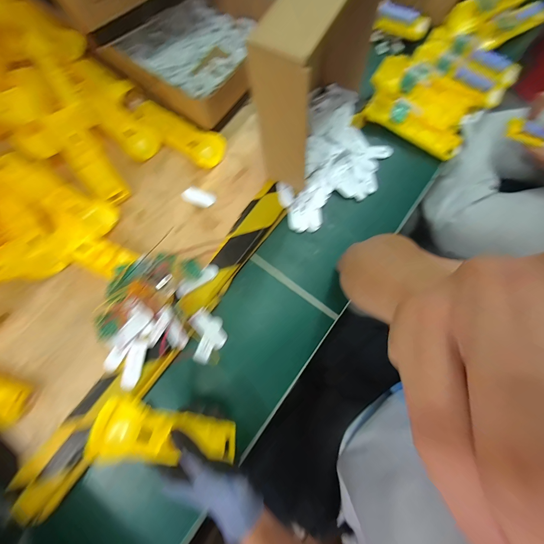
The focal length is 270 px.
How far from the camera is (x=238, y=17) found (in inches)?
17.86

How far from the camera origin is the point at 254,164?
0.409 meters

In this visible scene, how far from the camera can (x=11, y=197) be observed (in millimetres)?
363

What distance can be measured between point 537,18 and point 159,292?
849 mm

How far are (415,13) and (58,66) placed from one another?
584 mm

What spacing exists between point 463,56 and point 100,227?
0.657m

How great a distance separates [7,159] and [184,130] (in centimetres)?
24.3

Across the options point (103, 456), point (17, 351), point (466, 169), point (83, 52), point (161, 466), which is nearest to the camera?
point (103, 456)

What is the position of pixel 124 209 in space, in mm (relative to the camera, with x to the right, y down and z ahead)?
(-221, -95, 399)

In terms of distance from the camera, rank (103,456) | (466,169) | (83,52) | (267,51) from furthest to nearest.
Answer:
1. (466,169)
2. (83,52)
3. (103,456)
4. (267,51)

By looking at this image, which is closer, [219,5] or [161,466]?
[161,466]

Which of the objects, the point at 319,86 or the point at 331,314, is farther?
the point at 319,86

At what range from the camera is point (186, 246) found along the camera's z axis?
0.393m

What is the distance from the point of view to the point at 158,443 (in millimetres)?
286

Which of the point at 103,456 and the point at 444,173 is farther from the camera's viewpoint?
the point at 444,173

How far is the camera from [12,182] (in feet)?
1.190

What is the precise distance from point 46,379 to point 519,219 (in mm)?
896

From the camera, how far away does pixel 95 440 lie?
0.833 feet

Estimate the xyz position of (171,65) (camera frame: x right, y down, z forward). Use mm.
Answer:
(-168, -345, 444)

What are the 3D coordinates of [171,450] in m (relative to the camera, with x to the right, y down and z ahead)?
(-0.106, 0.188, 0.280)

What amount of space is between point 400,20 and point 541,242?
1.665 feet

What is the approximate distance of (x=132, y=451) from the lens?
26.7cm

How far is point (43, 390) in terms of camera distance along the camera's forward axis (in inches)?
13.97
